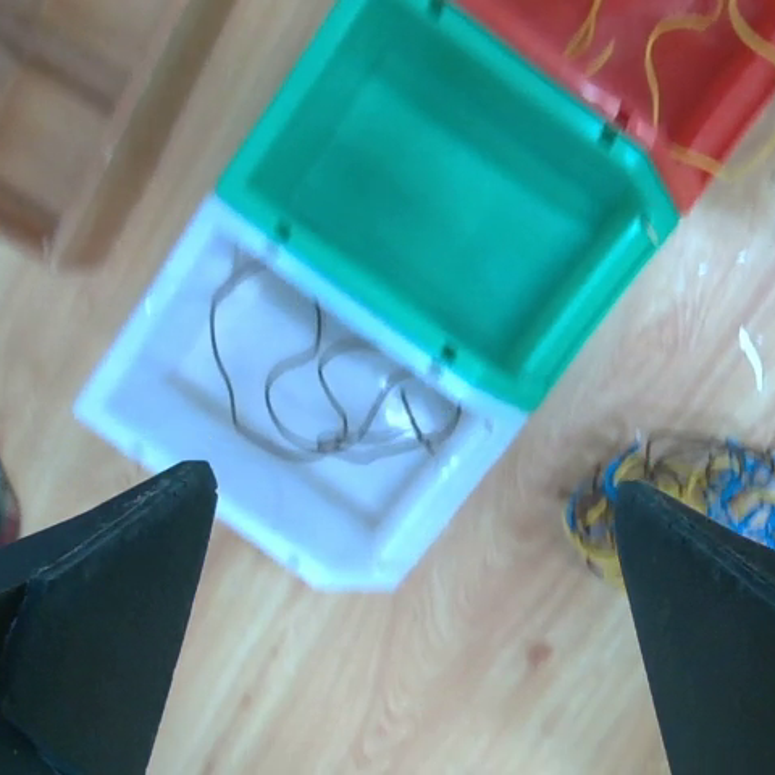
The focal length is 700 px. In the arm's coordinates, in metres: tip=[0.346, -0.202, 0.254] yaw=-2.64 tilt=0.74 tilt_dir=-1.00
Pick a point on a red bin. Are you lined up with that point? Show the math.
Red bin: pixel (580, 39)
Going straight down, the gripper lands at: (438, 387)
Offset right in the picture ≈ 0.066 m
Offset up in the picture ≈ 0.171 m
Picture right, in the arm's axes = (cos(yaw), sin(yaw)) = (cos(-2.64), sin(-2.64)) = (-0.877, -0.481)
Picture up, in the arm's axes = (-sin(yaw), cos(yaw)) = (0.481, -0.877)
Move = offset right × picture right + offset up × picture up = 0.066 × (-0.877, -0.481) + 0.171 × (0.481, -0.877) = (0.024, -0.182) m
Goal = tip + move = (0.346, -0.202) + (0.024, -0.182) = (0.370, -0.384) m
Distance to move = √(0.024² + (-0.182)²) = 0.184 m
Lined up (within 0.02 m)? 0.184 ≥ 0.02, so no
